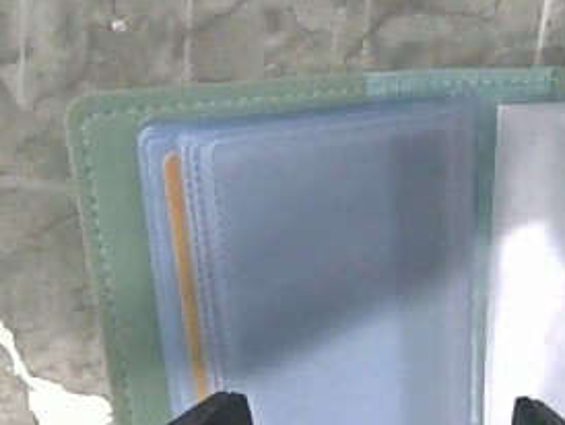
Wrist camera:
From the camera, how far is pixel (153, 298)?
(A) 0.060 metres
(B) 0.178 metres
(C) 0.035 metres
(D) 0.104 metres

(B) 0.178 metres

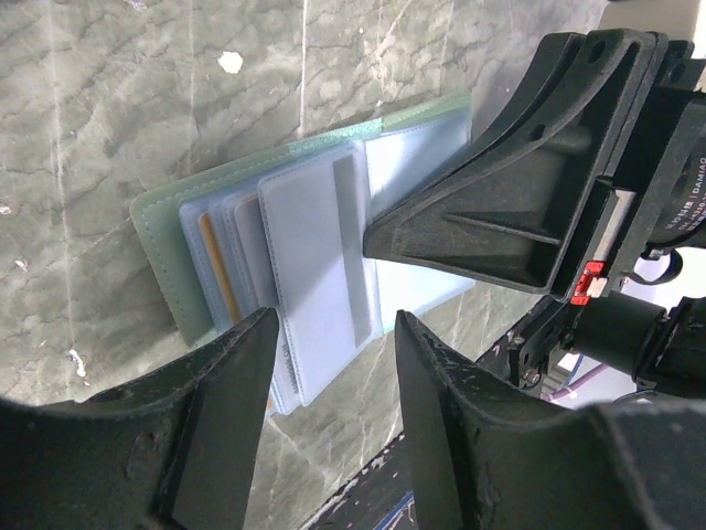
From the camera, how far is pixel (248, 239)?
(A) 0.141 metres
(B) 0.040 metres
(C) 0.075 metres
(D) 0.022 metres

(A) 0.141 metres

